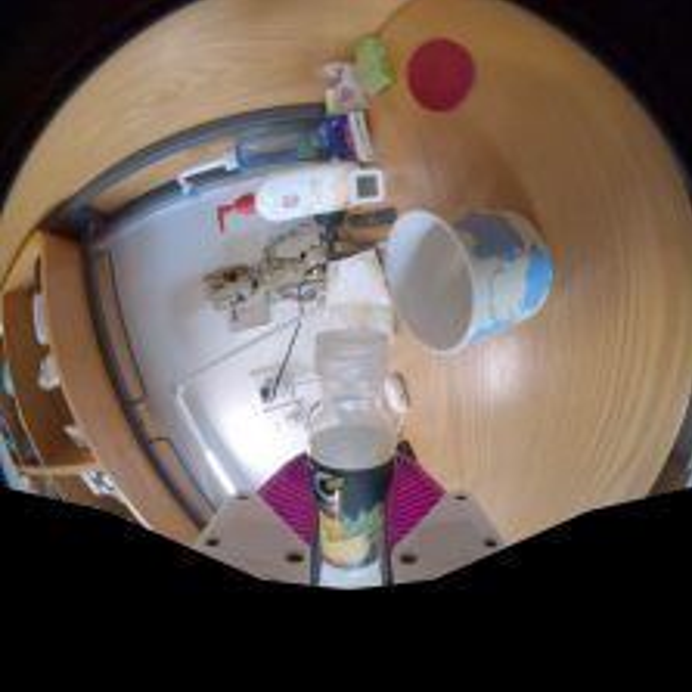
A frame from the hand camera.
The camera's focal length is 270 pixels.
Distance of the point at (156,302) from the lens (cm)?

Looks like 47.6 centimeters.

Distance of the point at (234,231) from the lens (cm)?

Looks like 50.1 centimeters.

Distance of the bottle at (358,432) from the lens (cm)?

Looks like 10.8 centimeters.

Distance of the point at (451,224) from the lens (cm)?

Looks like 11.1 centimeters.

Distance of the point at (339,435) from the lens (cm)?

Looks like 10.8 centimeters.

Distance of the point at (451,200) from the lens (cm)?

Looks like 19.7 centimeters.

